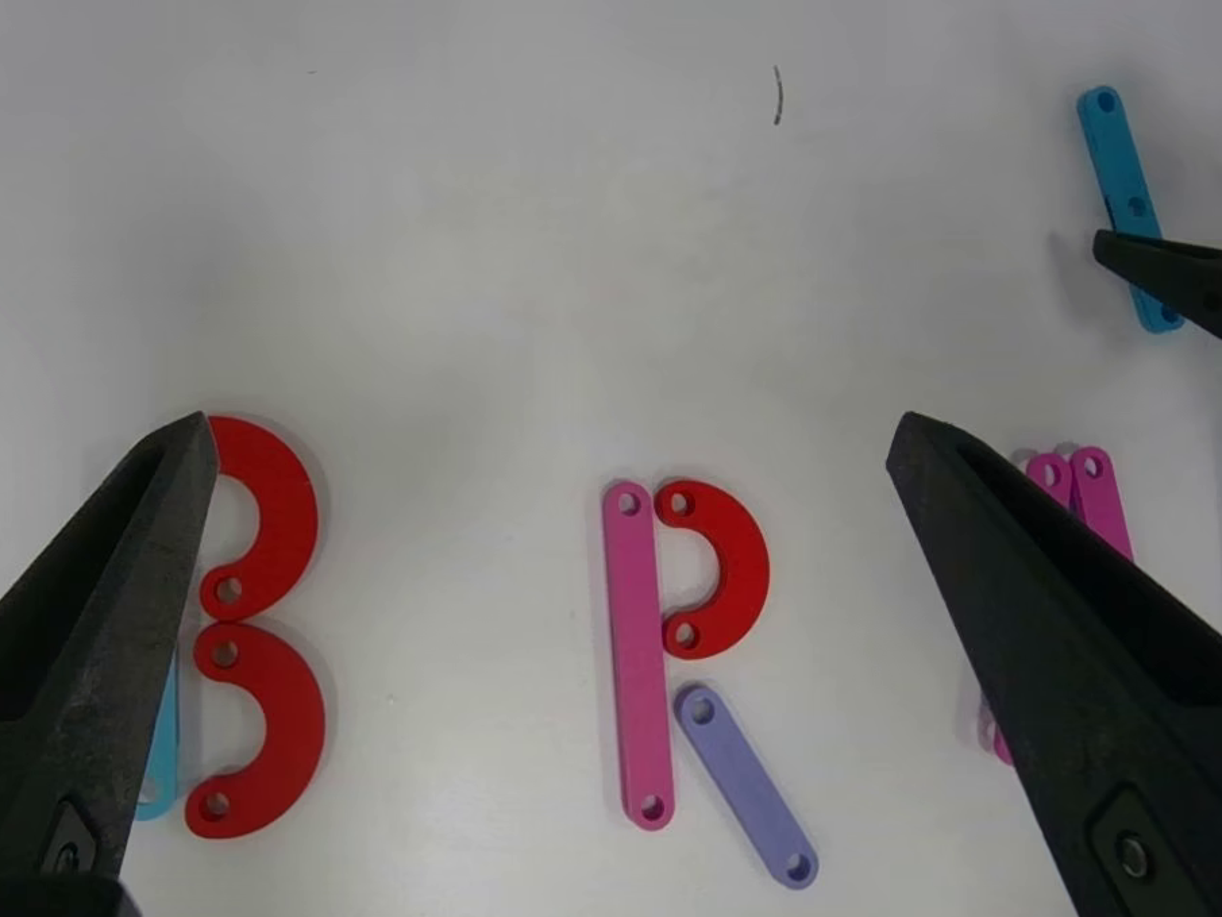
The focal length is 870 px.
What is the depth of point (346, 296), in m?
0.331
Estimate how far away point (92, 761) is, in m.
0.081
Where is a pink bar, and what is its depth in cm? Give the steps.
Position in the image: (629, 528)
Edges: (625, 481), (651, 830)
Size in pixels = sqrt((651 - 625)**2 + (830 - 481)**2) = 350 px
Physical size ~ 13.2 cm
Depth = focal length * physical size / size in pixels = 870 * 13.2 / 350 = 32.8 cm
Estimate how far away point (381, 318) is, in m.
0.333
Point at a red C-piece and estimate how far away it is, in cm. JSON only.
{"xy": [696, 508], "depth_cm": 34.4}
